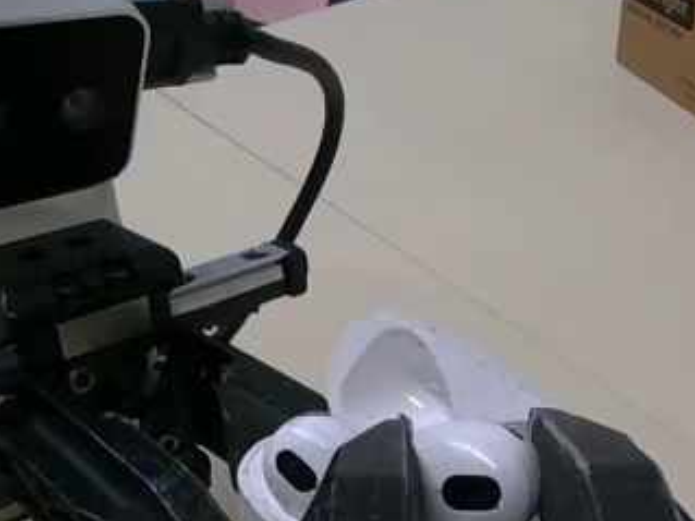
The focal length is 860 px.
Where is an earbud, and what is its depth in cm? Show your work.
Position in the image: (301, 447)
Opposite edges: (274, 494), (324, 415)
Size in pixels = √((324 - 274)² + (494 - 415)²) = 93 px
Real size ≈ 1.3 cm
Distance = focal length × real size / size in pixels = 860 × 1.3 / 93 = 12.0 cm
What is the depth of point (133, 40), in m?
0.154
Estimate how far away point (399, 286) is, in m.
0.432
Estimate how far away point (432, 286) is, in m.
0.431
